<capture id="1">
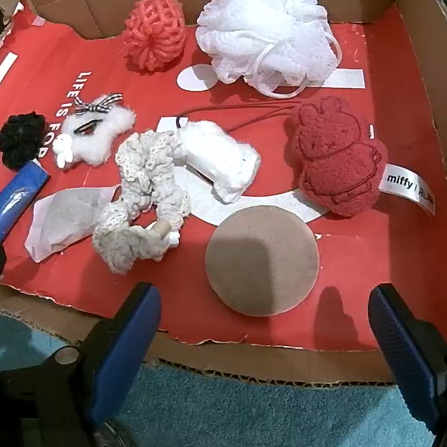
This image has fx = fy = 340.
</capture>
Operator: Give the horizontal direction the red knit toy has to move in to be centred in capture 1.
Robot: right
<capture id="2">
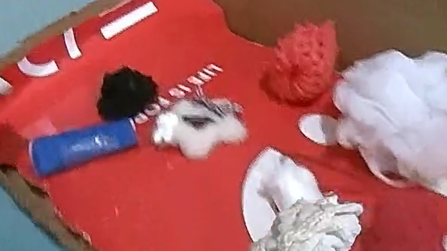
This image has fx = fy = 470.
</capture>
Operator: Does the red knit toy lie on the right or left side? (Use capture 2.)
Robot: right
